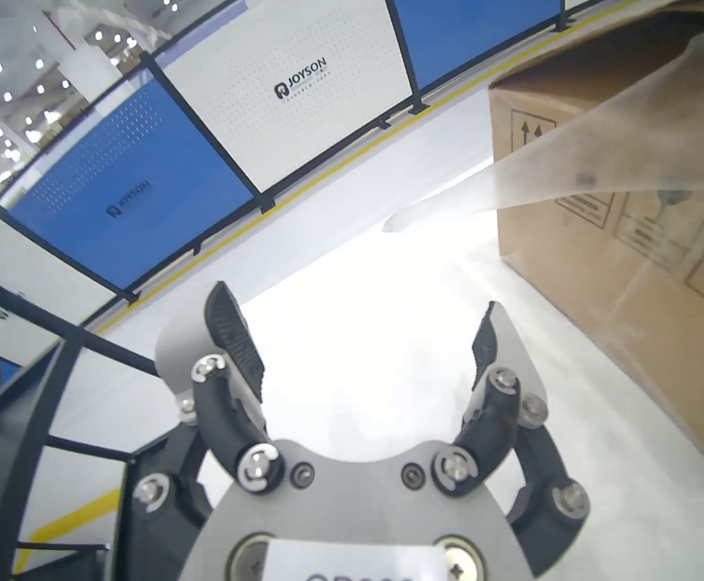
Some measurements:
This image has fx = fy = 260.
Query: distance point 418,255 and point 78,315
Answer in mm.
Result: They're about 3156 mm apart.
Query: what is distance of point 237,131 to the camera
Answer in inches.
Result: Estimated at 70.2 in.
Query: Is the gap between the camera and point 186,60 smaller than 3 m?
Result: yes
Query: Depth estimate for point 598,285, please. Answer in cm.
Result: It's 16.0 cm away.
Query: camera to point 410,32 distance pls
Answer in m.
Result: Around 1.714 m.
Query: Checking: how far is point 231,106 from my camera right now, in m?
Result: Around 1.680 m.
